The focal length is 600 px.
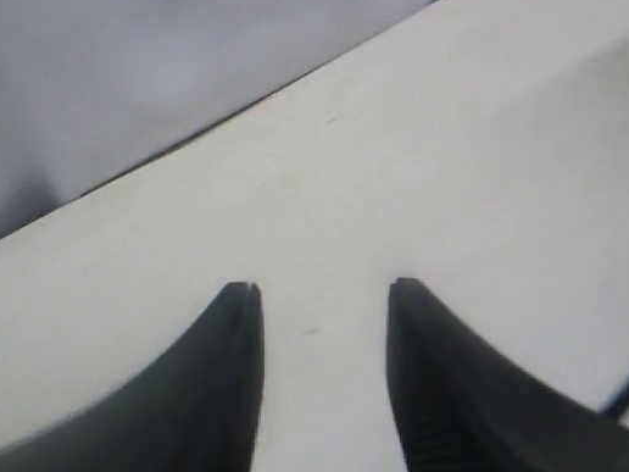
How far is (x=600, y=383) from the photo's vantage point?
10.56 inches

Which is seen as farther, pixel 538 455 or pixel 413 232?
pixel 413 232

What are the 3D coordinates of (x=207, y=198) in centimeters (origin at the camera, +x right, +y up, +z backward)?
(-6.2, 2.2, -34.6)

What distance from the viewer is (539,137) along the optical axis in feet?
1.11

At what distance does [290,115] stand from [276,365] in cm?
15.4

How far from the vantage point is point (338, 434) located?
269mm

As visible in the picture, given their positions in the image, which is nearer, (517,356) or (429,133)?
(517,356)

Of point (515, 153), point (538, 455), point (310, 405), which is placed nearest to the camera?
point (538, 455)

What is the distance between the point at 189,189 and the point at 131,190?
37 mm

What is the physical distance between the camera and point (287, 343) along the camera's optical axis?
0.969 feet

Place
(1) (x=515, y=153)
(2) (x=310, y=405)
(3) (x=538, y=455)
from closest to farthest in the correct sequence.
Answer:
1. (3) (x=538, y=455)
2. (2) (x=310, y=405)
3. (1) (x=515, y=153)

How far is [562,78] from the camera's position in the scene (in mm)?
361

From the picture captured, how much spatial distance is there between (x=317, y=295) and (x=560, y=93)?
193 mm

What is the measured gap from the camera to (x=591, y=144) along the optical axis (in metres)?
0.33

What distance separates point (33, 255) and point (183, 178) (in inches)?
3.62

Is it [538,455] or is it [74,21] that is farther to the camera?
[74,21]

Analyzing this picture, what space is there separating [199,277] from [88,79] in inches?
4.64

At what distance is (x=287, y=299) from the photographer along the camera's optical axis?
307mm

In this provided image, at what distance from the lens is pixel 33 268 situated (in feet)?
1.11

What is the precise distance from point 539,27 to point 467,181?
0.14m

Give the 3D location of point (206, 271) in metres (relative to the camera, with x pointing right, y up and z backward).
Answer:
(-0.057, -0.019, -0.322)

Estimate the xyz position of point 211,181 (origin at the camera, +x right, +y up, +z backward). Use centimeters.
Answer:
(-6.1, 3.2, -35.3)

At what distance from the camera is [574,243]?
30.3 cm
